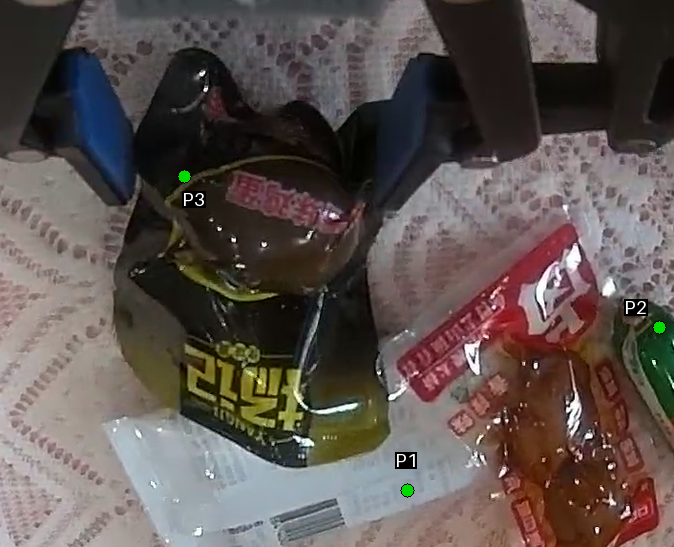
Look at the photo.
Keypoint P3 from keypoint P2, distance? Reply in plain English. Going straight from keypoint P3 to keypoint P2 covers 13.5 centimetres.
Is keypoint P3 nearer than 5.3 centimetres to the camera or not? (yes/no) No
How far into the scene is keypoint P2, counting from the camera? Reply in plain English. Keypoint P2 is at a depth of 18.5 centimetres.
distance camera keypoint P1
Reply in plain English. The camera sees keypoint P1 at a depth of 19.9 centimetres.
